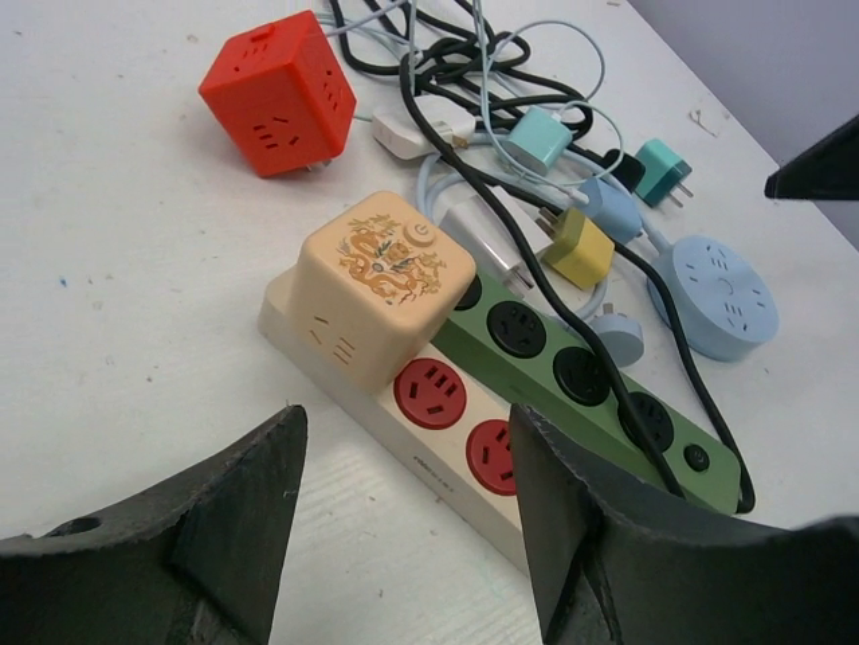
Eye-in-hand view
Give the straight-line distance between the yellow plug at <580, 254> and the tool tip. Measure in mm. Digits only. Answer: 236
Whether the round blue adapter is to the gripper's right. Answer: Yes.
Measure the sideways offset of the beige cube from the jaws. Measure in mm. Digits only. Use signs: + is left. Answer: +13
